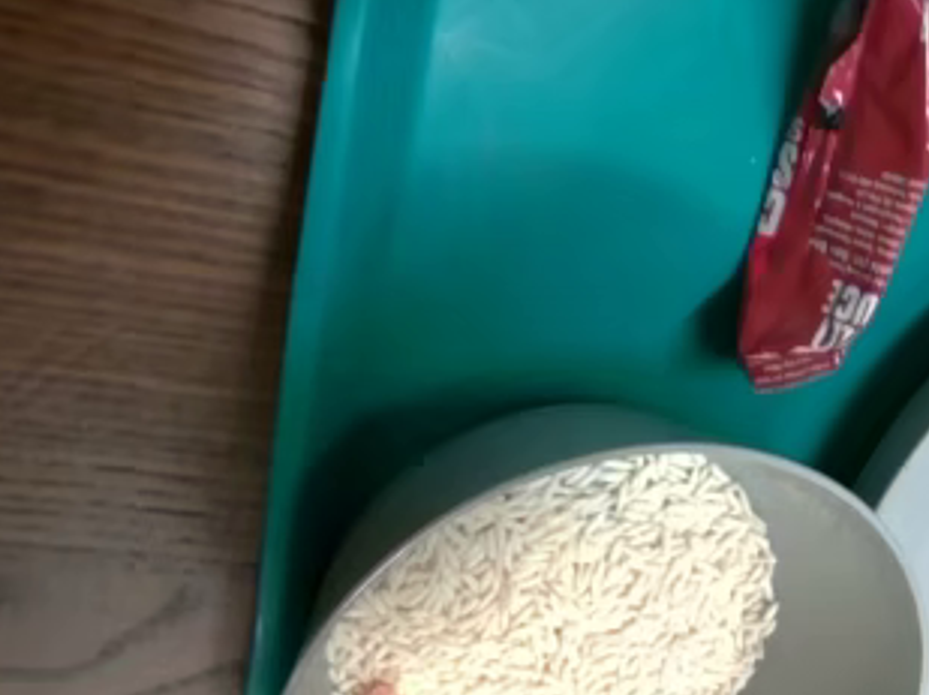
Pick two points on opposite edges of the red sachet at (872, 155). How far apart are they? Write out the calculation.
Actual span: about 2.5 cm
Opposite edges: (792, 124), (926, 177)
Apparent span = sqrt((926 - 792)^2 + (177 - 124)^2) = 144 px
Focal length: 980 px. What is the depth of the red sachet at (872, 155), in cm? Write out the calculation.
Depth = focal length * actual span / apparent span = 980 * 2.5 / 144 = 17.0 cm
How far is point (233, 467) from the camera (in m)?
0.185
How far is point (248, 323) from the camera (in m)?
0.174
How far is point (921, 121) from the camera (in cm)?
16.0
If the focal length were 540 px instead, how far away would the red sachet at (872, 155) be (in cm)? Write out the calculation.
Depth = focal length * actual span / apparent span = 540 * 2.5 / 144 = 9.4 cm
